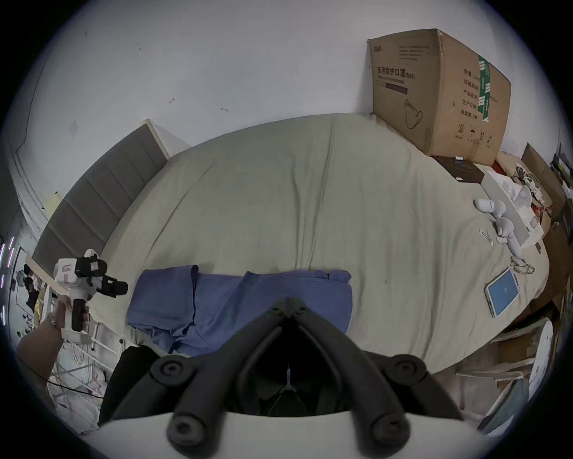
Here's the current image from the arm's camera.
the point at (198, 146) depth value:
96.9 centimeters
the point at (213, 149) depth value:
80.9 centimeters
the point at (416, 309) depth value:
19.9 centimeters
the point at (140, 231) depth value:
49.1 centimeters
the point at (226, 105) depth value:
83.6 centimeters
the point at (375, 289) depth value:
23.8 centimeters
